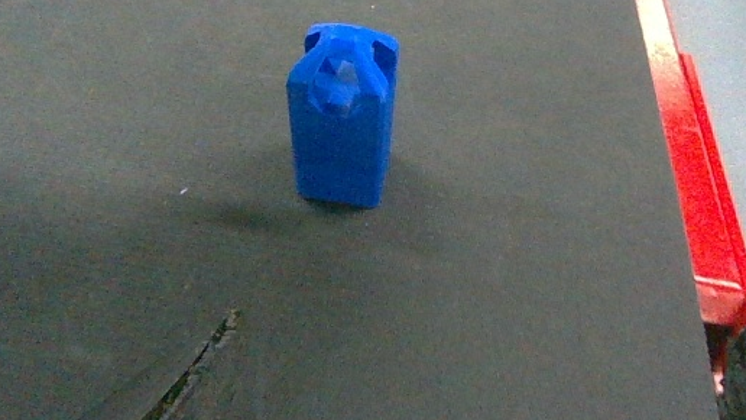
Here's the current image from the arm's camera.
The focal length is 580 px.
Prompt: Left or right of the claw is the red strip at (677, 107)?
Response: right

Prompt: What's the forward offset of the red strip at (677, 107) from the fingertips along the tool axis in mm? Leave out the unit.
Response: 324

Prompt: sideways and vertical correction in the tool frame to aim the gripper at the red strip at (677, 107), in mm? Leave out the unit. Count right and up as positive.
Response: [165, -88]

